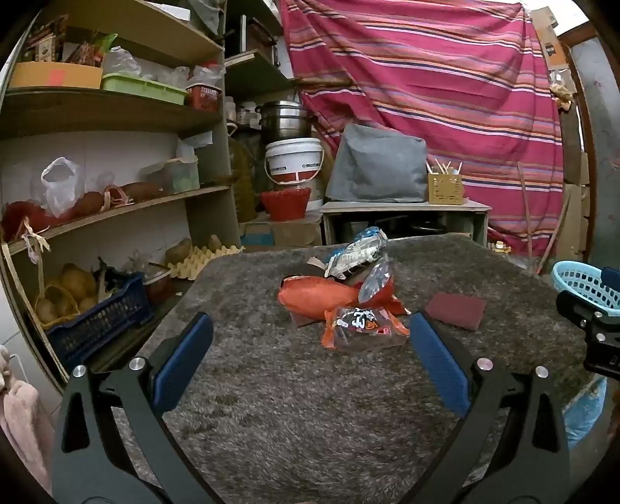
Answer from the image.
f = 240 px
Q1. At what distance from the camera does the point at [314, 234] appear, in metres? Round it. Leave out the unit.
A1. 0.90

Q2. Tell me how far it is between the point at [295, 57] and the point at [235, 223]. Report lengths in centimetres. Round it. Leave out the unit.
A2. 111

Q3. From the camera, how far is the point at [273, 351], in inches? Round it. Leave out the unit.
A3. 11

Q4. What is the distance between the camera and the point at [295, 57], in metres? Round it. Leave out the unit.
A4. 1.14

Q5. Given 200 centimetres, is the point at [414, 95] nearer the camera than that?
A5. yes

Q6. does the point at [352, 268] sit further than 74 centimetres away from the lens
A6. no

